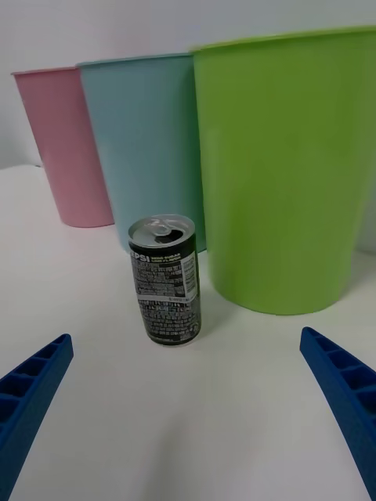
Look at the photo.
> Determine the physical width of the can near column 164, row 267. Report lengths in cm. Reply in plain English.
The can near column 164, row 267 measures 5.0 cm across.
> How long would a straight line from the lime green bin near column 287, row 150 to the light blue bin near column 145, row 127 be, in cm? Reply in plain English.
From the lime green bin near column 287, row 150 to the light blue bin near column 145, row 127 it is 15.7 cm.
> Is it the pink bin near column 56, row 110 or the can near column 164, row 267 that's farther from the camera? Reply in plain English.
Between the pink bin near column 56, row 110 and the can near column 164, row 267, the one lying at greater depth is the pink bin.
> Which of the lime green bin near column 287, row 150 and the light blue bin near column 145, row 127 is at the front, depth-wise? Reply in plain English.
Looking at the lime green bin near column 287, row 150 and the light blue bin near column 145, row 127, the camera sits closer to the lime green bin.
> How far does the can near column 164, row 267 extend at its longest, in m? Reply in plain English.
The real-world length of the can near column 164, row 267 comes to approximately 0.111 m.
